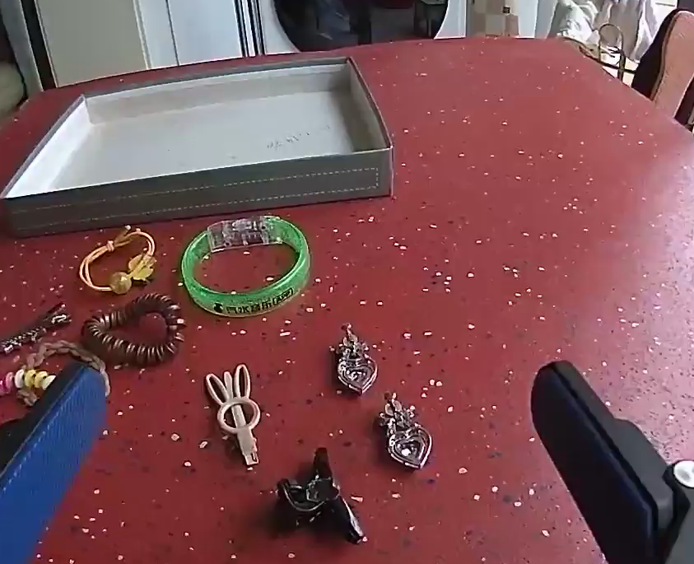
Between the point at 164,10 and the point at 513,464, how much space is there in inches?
56.49

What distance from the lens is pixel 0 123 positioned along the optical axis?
3.123ft

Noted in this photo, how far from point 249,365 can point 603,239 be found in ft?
0.76

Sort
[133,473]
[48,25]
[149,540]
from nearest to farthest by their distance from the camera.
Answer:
[149,540] → [133,473] → [48,25]

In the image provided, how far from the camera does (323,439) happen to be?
0.21 meters

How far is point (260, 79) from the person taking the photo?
0.48 m

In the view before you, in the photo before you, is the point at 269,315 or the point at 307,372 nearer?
the point at 307,372

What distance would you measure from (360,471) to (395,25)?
1389 millimetres

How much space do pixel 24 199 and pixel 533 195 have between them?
1.205 ft

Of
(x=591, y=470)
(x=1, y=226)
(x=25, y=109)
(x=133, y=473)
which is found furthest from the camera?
(x=25, y=109)

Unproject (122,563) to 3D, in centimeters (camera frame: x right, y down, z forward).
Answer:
(-8.7, 11.6, 16.6)

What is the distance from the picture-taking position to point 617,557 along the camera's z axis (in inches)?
2.76

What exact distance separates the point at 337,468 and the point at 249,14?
3.975ft

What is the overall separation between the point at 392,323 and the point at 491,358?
54 millimetres

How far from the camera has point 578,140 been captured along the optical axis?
0.40m

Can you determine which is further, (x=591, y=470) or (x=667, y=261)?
(x=667, y=261)

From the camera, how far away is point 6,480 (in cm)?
6.5

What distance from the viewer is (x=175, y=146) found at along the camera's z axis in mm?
412

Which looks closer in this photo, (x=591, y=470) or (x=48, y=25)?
(x=591, y=470)

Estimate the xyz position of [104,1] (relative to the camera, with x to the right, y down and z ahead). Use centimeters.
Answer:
(-55.5, -63.2, 93.0)

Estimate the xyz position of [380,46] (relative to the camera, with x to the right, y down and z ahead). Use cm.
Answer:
(4.7, -30.1, 60.1)

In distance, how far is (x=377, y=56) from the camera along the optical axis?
1.885 feet

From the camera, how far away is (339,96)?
1.565ft
